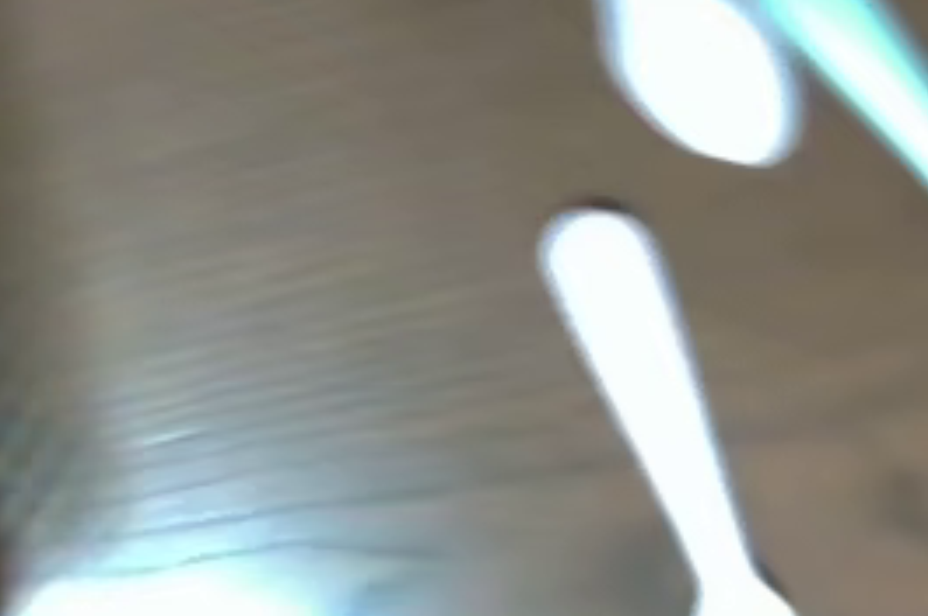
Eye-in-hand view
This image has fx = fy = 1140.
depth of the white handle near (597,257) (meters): 0.295
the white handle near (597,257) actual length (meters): 0.106
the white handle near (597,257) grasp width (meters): 0.024
